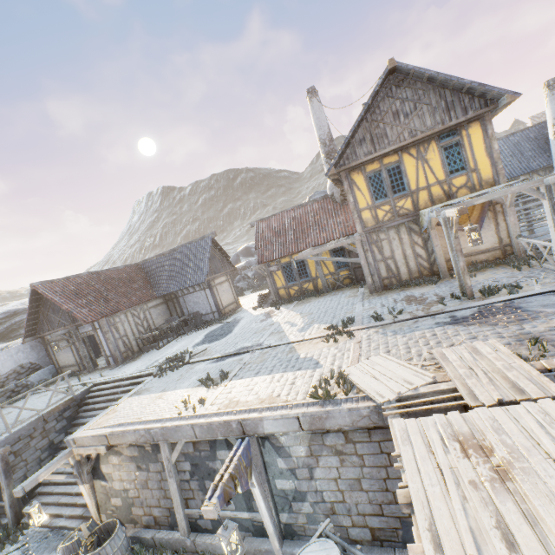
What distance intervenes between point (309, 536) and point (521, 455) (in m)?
5.20

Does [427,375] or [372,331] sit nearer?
[427,375]

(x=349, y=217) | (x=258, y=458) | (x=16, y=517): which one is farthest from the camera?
(x=349, y=217)

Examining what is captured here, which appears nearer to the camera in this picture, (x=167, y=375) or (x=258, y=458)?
(x=258, y=458)

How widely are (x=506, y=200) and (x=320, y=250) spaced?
7558 millimetres

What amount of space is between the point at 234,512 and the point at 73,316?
14710 millimetres

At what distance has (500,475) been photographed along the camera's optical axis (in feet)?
10.5

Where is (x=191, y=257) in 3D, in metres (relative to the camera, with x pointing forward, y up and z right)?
(20.25, 1.49, -6.30)

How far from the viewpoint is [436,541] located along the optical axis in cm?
277

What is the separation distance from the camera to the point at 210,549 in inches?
276

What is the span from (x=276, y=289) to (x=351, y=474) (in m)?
13.0

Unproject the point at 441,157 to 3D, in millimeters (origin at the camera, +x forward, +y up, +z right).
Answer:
(11438, 4950, 6773)

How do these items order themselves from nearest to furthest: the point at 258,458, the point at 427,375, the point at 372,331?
the point at 427,375, the point at 258,458, the point at 372,331

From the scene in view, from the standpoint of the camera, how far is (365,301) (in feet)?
41.3

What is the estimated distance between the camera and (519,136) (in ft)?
67.5

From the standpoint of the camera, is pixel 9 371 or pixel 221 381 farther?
pixel 9 371

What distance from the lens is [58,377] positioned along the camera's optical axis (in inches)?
501

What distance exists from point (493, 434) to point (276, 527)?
5284mm

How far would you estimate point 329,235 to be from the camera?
16.4 m

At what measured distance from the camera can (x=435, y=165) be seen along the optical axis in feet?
38.0

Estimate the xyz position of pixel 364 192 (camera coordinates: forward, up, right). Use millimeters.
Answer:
(12641, 3851, 3970)

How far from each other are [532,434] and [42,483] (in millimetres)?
16230

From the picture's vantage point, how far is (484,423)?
390 cm
